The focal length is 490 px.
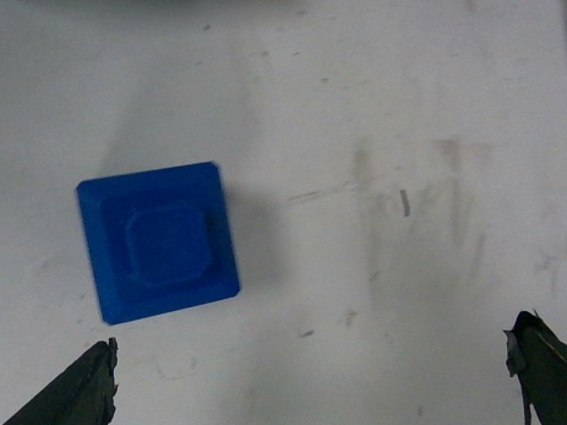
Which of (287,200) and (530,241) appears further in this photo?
(530,241)

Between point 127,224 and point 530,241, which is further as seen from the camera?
point 530,241

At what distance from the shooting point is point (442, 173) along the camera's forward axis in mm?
290

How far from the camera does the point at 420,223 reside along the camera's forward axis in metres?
0.283

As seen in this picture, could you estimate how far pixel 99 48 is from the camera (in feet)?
0.725

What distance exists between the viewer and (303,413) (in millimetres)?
250

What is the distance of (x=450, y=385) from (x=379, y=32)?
20.6 cm

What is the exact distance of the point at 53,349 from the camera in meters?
0.205

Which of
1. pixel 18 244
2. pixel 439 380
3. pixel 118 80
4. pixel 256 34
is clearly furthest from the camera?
pixel 439 380

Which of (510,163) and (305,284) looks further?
(510,163)

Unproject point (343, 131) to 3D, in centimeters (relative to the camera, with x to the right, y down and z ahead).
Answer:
(3.2, -4.3, 26.7)

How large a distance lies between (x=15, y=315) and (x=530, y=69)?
32.2 centimetres

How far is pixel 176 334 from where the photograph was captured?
0.746 ft

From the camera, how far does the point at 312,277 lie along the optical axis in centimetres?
25.6

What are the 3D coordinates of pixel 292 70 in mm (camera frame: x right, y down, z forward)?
(4, -74, 258)

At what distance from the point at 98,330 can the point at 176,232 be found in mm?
90

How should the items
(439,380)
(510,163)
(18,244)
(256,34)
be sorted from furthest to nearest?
(510,163) → (439,380) → (256,34) → (18,244)

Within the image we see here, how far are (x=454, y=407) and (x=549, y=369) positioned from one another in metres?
0.219

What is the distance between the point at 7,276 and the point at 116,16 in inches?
5.01

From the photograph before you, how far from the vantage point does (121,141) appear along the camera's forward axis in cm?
22.2

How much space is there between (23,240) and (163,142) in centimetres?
7.6

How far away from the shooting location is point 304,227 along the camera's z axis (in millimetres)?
256

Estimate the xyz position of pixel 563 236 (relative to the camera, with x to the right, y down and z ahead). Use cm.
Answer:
(18.0, 1.6, 32.1)
